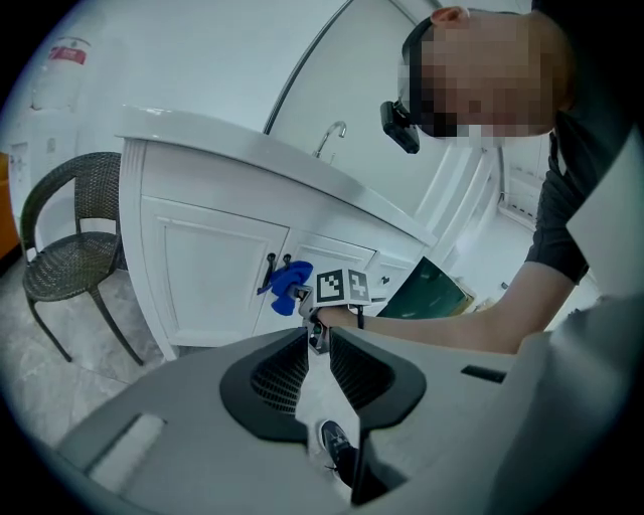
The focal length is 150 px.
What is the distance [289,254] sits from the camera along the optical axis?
14.05 inches

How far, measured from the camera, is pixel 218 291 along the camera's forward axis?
1.096 ft

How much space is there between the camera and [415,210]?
4.880ft

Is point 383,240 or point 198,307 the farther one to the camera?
point 383,240

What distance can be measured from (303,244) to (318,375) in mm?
739

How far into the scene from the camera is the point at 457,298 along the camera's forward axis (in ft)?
2.408

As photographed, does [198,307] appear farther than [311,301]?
Yes

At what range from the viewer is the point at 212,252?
28.1cm

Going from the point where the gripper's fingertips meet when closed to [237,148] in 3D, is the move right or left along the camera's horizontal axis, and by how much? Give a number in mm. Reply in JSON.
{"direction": "left", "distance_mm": 131}

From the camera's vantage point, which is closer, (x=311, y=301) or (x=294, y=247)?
(x=311, y=301)

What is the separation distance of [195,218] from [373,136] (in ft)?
3.929

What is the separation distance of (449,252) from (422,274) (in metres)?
1.952

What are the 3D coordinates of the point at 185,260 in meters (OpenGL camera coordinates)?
(-0.292, -0.014, -0.262)

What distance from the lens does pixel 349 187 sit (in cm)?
29.6

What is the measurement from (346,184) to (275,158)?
0.482 feet

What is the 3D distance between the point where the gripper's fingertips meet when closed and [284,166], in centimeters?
23.6

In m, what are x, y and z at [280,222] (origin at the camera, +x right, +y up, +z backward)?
(-0.086, 0.064, -0.305)

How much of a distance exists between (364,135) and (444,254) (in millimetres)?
2199

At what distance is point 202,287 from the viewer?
0.311 metres

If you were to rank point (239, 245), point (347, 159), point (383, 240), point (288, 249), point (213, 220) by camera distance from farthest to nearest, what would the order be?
point (347, 159), point (383, 240), point (288, 249), point (239, 245), point (213, 220)

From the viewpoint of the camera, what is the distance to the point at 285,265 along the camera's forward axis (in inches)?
14.15

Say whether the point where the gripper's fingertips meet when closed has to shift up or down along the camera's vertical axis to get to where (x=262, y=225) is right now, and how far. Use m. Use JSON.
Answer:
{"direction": "up", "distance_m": 0.110}

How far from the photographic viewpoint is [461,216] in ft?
5.649

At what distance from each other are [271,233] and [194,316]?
1.115 feet

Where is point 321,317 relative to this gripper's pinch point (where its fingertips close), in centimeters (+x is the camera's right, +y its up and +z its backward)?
(-0.9, -5.7, -14.1)

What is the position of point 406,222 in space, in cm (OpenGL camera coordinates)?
(26.8, 9.8, -44.3)

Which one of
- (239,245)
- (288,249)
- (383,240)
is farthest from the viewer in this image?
(383,240)
